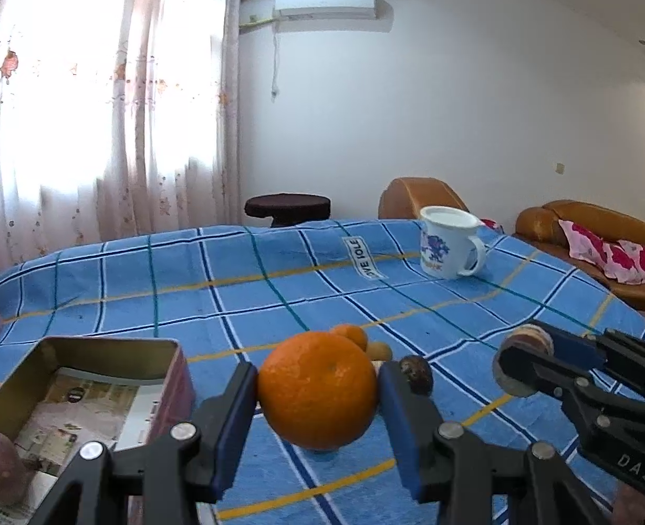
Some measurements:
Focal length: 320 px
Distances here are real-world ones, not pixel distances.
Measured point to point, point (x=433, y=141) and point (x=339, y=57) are 101.8 cm apart.
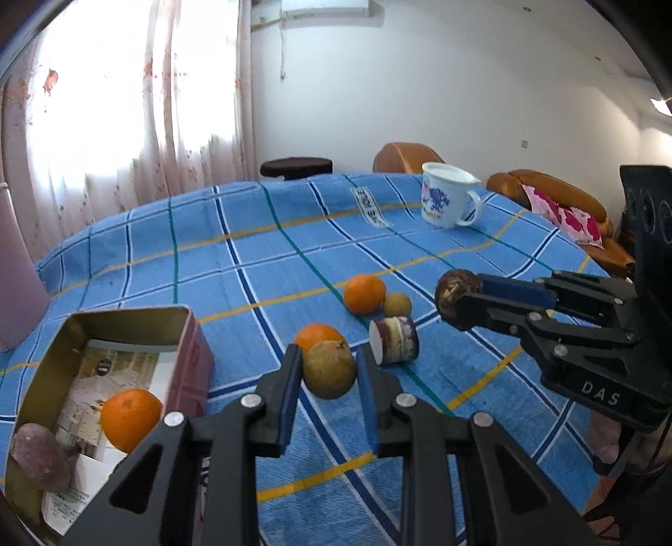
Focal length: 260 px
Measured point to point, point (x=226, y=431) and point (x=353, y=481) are 9.1 cm apart.
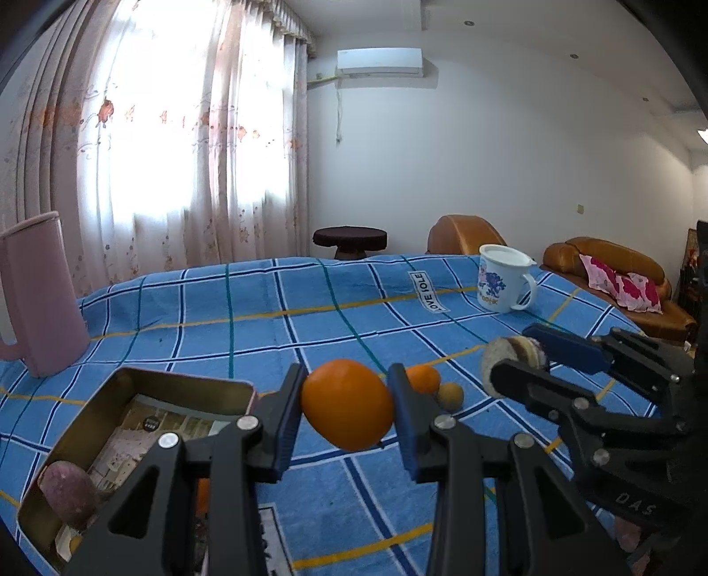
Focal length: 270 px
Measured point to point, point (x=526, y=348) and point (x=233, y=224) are 166.4 cm apart.
